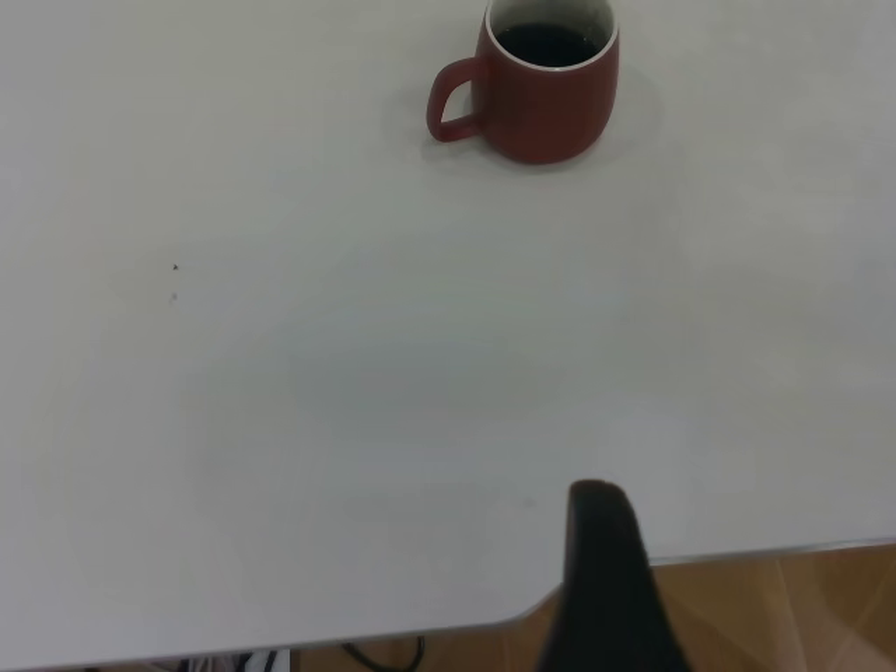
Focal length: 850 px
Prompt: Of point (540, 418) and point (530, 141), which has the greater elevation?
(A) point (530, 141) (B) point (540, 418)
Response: (A)

